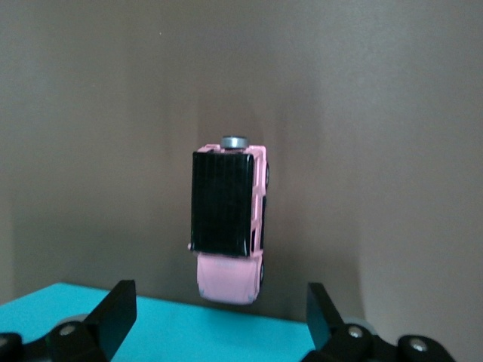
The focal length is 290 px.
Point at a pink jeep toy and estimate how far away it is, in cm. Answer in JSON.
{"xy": [230, 170], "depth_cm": 15.5}
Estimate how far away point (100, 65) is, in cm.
21.0
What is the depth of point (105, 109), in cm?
21.2
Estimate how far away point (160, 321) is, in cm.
19.0
